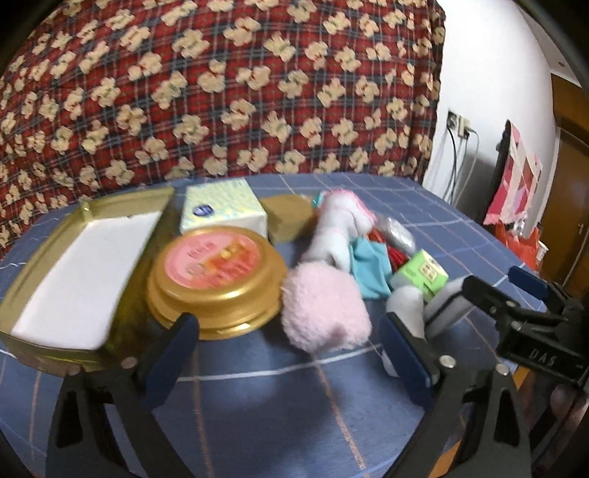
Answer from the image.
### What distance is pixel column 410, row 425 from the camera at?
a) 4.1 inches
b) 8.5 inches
a

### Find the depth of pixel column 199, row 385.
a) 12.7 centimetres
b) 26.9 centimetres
a

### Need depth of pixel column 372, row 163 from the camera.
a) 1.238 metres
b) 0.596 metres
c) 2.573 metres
b

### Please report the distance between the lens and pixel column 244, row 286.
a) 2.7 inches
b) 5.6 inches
b

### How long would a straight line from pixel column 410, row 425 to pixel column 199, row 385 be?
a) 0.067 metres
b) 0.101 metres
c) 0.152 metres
c

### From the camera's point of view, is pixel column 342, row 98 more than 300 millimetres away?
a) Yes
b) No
a

